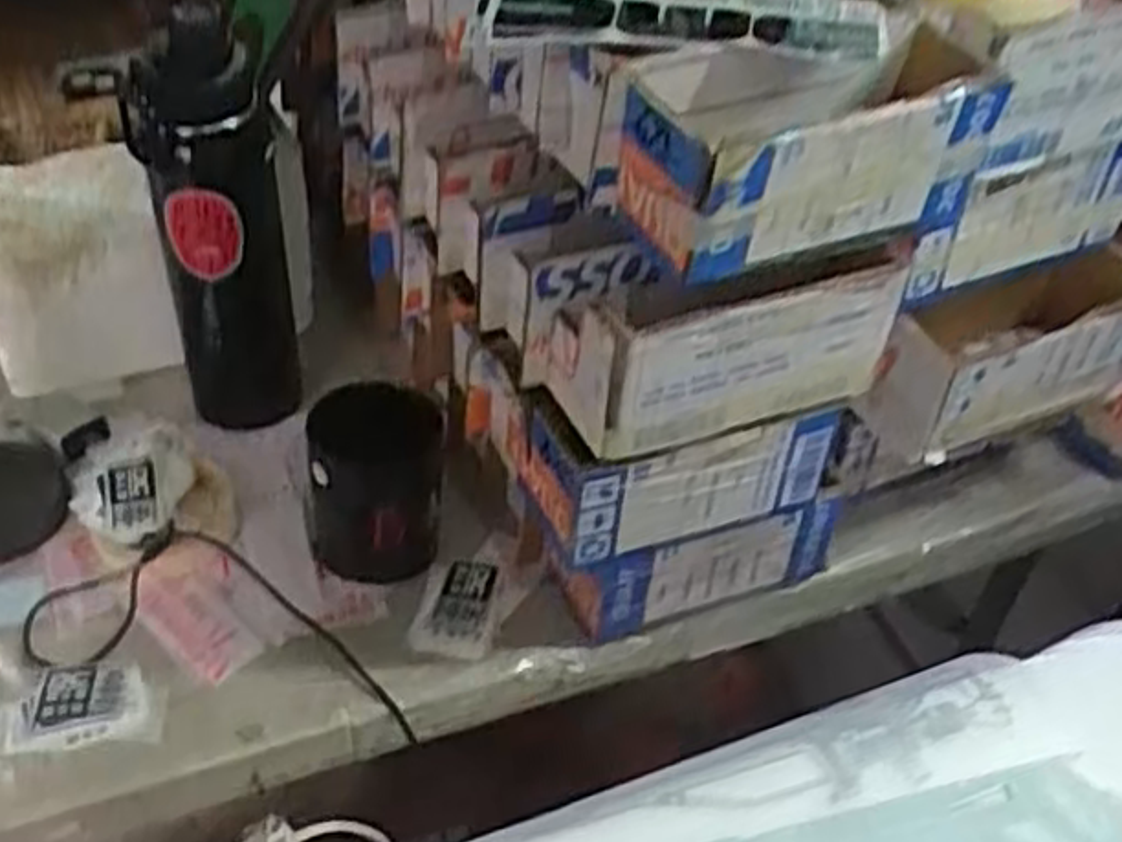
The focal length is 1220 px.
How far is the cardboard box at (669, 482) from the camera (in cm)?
64.2
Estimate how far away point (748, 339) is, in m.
0.547
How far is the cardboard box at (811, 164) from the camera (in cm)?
53.9
